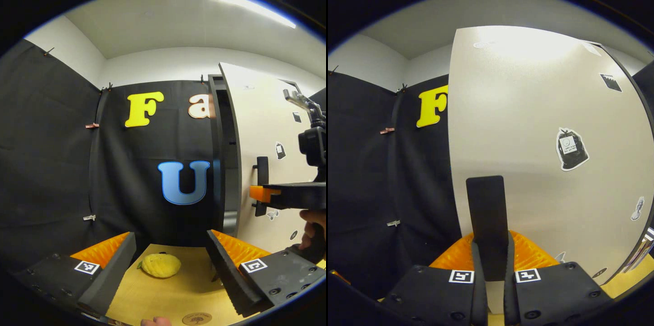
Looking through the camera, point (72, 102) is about 0.701 m away.
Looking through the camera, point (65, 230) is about 0.570 m away.
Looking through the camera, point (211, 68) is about 0.935 m away.
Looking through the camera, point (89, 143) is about 0.877 m away.
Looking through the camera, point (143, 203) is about 0.842 m away.
